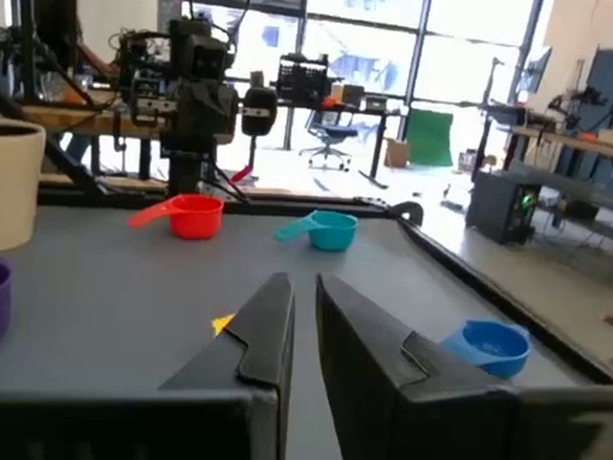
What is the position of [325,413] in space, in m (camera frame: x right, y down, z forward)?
(0.013, 0.132, 0.338)

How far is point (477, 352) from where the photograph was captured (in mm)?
408

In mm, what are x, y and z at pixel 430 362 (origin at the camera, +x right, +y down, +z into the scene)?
(18, 19, 68)

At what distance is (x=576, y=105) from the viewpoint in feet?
14.044

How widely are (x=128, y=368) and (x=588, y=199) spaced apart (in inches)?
160.68

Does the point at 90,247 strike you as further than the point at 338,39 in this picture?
No

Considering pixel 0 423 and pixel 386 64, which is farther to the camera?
pixel 386 64

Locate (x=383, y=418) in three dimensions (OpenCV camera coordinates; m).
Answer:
(0.011, 0.027, 0.068)

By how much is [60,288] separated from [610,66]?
5277mm

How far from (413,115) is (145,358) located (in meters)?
4.857

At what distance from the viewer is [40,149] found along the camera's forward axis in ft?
1.690

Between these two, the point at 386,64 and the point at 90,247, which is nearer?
the point at 90,247

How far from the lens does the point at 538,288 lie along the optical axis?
2929 millimetres

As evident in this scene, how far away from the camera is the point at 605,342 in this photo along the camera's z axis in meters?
2.413

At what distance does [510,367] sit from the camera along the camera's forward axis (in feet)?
1.358

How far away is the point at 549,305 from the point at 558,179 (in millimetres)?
1576

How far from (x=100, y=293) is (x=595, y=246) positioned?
4242mm

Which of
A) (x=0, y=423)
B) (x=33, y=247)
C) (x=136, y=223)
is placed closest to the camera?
(x=0, y=423)

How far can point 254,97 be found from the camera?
1.941 feet

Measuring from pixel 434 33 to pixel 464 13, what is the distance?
36.5cm

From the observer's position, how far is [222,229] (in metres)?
0.623

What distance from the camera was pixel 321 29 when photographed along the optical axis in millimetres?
4657

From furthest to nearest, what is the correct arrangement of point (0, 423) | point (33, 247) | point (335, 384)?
point (33, 247), point (335, 384), point (0, 423)
